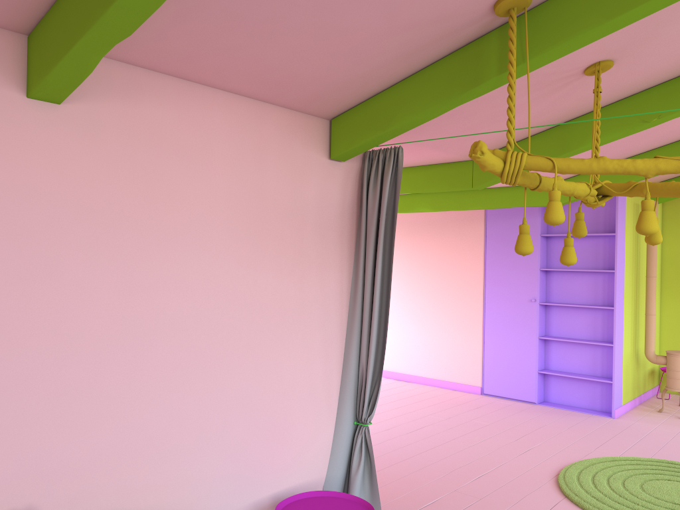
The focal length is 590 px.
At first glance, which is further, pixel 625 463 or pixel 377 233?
pixel 625 463

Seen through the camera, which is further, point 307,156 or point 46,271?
point 307,156

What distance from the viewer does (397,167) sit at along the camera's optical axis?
4.28 meters

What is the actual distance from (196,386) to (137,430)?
408 mm

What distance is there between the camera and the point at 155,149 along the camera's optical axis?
314cm

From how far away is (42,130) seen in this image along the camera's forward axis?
270 cm

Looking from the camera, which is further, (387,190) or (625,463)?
(625,463)

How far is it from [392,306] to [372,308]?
5.60m

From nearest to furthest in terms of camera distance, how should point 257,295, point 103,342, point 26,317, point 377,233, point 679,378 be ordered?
point 26,317, point 103,342, point 257,295, point 377,233, point 679,378

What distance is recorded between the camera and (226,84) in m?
3.40

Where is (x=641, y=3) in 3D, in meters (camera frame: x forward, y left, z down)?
(2.81, -1.44, -1.23)

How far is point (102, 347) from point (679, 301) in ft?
28.6

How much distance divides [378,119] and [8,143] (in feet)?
7.11

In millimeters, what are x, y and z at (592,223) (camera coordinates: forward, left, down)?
(7879, -3372, -513)

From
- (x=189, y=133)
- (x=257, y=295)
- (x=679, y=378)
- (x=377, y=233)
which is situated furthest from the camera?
(x=679, y=378)

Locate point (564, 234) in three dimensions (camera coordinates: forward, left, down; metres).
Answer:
(8.13, -3.09, -0.38)

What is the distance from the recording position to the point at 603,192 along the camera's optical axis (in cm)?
401

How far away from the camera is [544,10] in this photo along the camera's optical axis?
10.3 ft

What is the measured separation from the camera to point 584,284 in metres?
7.94

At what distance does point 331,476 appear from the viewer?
4.18 meters

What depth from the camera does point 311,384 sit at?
4.06m

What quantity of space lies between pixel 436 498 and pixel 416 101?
3.19 metres

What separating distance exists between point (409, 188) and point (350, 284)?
2.12 metres
